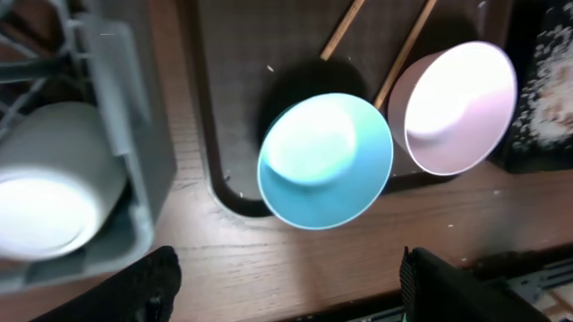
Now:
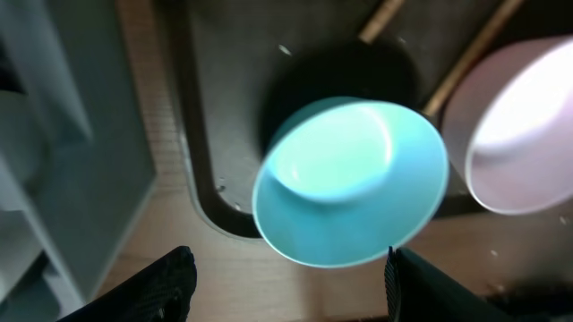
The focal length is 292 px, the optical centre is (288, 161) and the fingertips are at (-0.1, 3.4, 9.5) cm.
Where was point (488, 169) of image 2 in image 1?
[428, 150]
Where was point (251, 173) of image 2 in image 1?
[252, 164]
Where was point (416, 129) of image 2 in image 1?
[367, 114]
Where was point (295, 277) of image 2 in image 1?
[292, 260]
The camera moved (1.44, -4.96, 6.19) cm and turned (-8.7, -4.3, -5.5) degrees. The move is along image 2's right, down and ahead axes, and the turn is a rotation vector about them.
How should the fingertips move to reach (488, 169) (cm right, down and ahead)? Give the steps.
Match in image 1: (428, 150)
Lens distortion: small
Without the rotation = (428, 150) rotated by (8.7, 4.3, 5.5) degrees = (461, 119)
Disparity in y = 119 − 169 = -50 px
Pixels from centre = 119 − 161 = -42 px
Depth = (focal length × move down − pixels from centre × move ahead) / disparity = (292 × (-4.96) − (-42) × 6.19) / (-50) = (-1448.32 − (-259.98)) / (-50) = -1188.34 / (-50) = 23.8 cm
Right of the camera ≈ 16.5 cm
Down from the camera ≈ 0.7 cm
Offset = (right, down, depth) − fingertips = (16.5, 0.7, 23.8) − (-0.1, 3.4, 9.5) = (16.6, -2.7, 14.3) cm
Would closing now pinch that exact spot? no
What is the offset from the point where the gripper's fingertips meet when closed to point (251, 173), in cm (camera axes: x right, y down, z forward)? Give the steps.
Match in image 1: (252, 164)
Lens distortion: small
Without the rotation = (252, 164) rotated by (8.7, 4.3, 5.5) degrees = (276, 117)
Disparity in y = 117 − 173 = -56 px
Pixels from centre = 117 − 161 = -44 px
Depth = (focal length × move down − pixels from centre × move ahead) / disparity = (292 × (-4.96) − (-44) × 6.19) / (-56) = (-1448.32 − (-272.36)) / (-56) = -1175.96 / (-56) = 21.0 cm
Right of the camera = (x − centre x) × depth / focal length = (251 − 288) × 21.0 / 292 = -2.7 cm
Down from the camera = (y − centre y) × depth / focal length = (173 − 161) × 21.0 / 292 = 0.9 cm
Offset = (right, down, depth) − fingertips = (-2.7, 0.9, 21.0) − (-0.1, 3.4, 9.5) = (-2.6, -2.5, 11.5) cm
Would closing now pinch that exact spot? no
